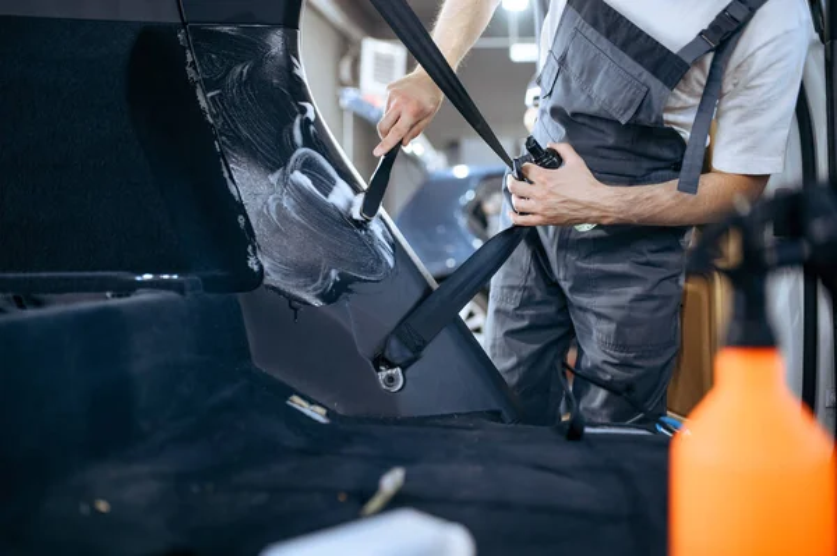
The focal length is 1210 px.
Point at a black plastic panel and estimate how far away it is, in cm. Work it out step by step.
Position in the image: (322, 243)
Edges: (208, 25), (412, 413)
Apparent size = sqrt((412 - 208)^2 + (413 - 25)^2) = 438 px
Actual size ≈ 66.0 cm
Depth = focal length * actual size / apparent size = 1210 * 66.0 / 438 = 182.3 cm
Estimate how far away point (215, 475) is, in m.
1.551
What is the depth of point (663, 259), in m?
2.311
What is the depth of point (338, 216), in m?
1.853
